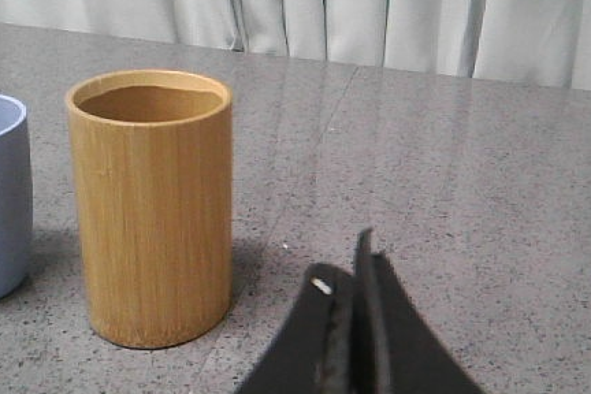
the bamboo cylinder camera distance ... 12.3 inches
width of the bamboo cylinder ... 3.0 inches
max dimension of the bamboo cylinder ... 5.9 inches
